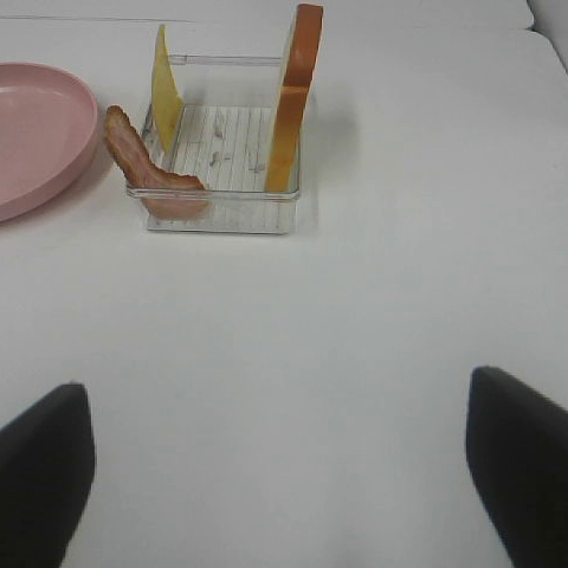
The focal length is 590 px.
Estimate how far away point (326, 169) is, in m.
0.527
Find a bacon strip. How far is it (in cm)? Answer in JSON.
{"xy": [124, 144], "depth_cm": 43.5}
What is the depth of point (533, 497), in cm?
9.6
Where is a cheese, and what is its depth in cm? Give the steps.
Pixel: (167, 103)
Edge pixels: (167, 51), (167, 150)
Size in pixels = 150 - 51 = 99 px
Physical size ~ 9.0 cm
Depth = focal length * physical size / size in pixels = 590 * 9.0 / 99 = 53.6 cm
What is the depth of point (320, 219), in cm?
48.7
